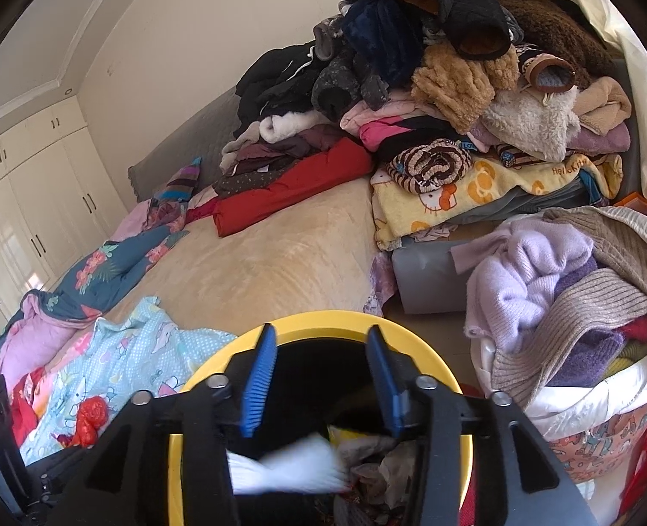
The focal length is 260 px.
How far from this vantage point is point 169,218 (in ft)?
3.768

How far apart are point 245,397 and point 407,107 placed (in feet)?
2.239

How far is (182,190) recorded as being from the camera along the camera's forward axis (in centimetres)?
141.6

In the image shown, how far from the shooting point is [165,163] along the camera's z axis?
158.8 cm

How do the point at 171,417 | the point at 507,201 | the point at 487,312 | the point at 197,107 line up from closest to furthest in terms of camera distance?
the point at 171,417 → the point at 487,312 → the point at 507,201 → the point at 197,107

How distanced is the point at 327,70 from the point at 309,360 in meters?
0.697

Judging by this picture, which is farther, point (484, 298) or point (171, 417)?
point (484, 298)

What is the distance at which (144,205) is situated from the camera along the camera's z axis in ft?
4.239

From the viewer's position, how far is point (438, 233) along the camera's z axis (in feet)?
2.120

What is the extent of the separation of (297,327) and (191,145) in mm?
1678

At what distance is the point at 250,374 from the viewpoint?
0.081 meters

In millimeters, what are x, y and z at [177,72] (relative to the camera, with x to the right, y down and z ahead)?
(-1068, -1408, 1316)

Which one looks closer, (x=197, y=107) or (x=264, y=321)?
(x=264, y=321)

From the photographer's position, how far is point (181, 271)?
0.667 metres

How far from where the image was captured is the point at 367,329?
0.727 ft

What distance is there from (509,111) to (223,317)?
0.693m

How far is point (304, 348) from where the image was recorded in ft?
0.844

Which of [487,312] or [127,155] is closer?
[487,312]

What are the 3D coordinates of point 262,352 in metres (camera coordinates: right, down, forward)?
(-0.024, 0.035, 0.097)

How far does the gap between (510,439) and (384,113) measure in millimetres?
699

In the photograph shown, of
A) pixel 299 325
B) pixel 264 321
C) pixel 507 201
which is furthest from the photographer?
pixel 507 201

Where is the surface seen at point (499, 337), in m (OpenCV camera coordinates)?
(0.235, 0.098, 0.281)

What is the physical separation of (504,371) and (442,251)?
407mm
